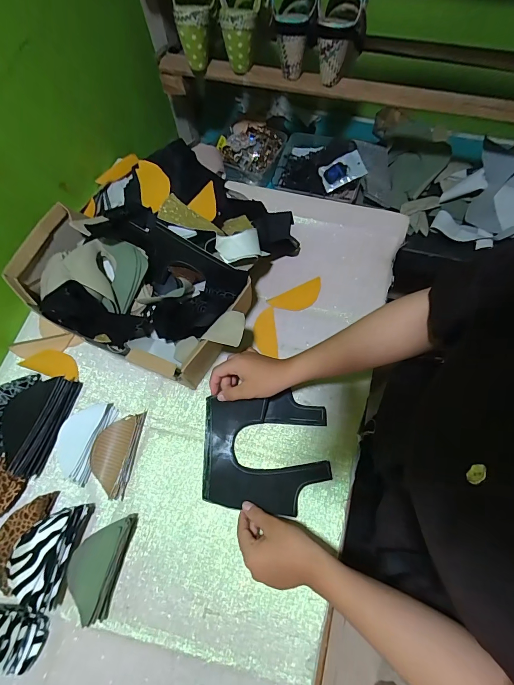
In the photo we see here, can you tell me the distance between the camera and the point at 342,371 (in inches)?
17.72

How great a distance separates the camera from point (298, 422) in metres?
0.513

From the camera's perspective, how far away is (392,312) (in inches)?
16.02

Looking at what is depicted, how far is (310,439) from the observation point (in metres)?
0.516

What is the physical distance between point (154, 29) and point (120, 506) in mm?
881

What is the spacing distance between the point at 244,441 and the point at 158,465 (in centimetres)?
13.3

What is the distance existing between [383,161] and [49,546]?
982 mm

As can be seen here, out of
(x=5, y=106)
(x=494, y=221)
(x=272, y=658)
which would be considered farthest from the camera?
(x=494, y=221)

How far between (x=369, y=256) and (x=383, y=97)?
0.284 metres

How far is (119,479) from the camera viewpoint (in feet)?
1.597

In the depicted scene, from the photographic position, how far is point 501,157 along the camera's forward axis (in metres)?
0.719

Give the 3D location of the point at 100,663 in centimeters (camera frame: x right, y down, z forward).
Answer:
(-19.7, 40.6, 41.8)

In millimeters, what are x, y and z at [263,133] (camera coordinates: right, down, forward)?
(17, -511, 852)

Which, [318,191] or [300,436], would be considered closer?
[300,436]

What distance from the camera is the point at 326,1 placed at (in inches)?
23.55

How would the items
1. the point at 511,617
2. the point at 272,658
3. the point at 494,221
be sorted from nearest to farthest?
the point at 511,617, the point at 272,658, the point at 494,221

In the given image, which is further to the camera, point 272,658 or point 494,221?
point 494,221

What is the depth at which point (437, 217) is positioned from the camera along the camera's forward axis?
77.3 centimetres

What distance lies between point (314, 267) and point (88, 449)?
499mm

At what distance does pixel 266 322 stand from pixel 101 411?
0.987 feet

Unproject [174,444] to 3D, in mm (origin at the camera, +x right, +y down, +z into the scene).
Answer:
(-126, 159, 521)

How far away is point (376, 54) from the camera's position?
68.8 cm

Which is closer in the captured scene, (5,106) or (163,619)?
(163,619)
